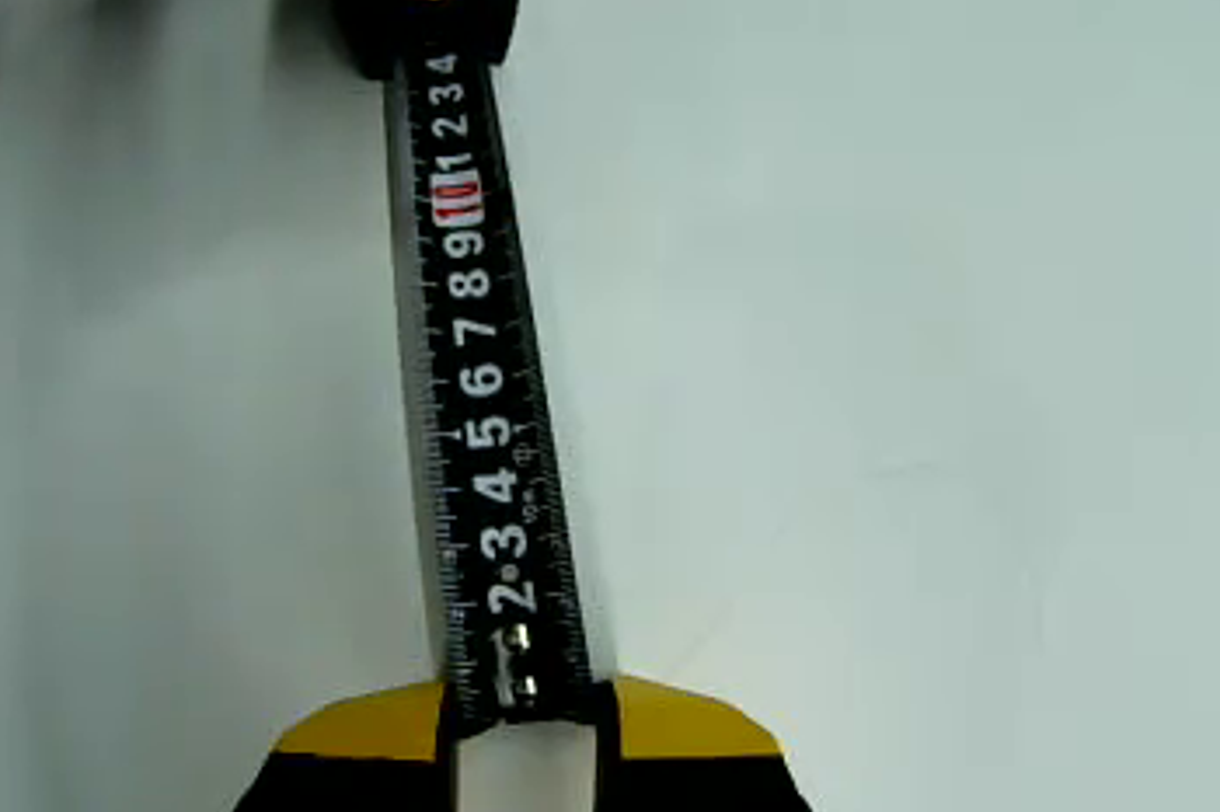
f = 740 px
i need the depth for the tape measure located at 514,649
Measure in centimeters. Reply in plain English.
The depth of the tape measure located at 514,649 is 10.8 centimeters.
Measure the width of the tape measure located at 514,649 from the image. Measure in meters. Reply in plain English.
The width of the tape measure located at 514,649 is 0.024 meters.
